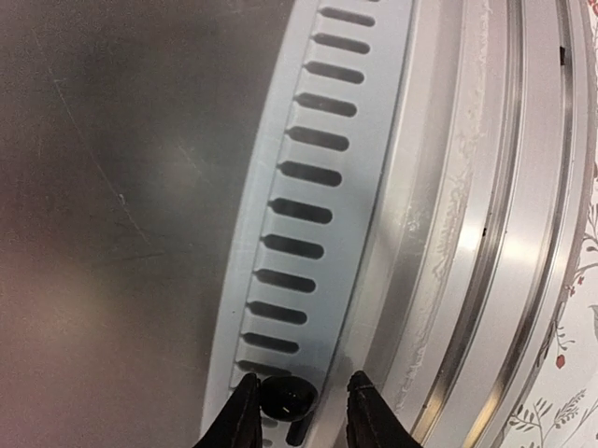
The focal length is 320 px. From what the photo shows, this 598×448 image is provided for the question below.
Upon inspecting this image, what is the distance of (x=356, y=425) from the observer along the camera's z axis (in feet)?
0.206

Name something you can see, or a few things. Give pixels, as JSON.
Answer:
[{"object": "slotted grey cable duct", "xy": [299, 186]}]

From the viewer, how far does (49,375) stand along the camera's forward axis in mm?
98

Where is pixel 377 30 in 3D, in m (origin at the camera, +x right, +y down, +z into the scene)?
(0.025, -0.063, 0.089)

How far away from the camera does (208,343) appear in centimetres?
9.7

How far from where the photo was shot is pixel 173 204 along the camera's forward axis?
3.66 inches

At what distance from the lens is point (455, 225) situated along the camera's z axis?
9.5 centimetres

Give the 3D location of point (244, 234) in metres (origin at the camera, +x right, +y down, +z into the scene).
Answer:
(-0.017, 0.004, 0.094)

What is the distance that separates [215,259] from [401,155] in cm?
6.5

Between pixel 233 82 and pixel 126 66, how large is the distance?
0.040 metres

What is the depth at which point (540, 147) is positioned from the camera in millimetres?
93

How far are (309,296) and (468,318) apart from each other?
2.25 inches

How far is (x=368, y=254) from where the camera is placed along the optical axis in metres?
0.095

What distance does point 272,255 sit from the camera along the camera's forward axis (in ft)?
0.310

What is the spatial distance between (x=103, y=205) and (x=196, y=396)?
74 millimetres
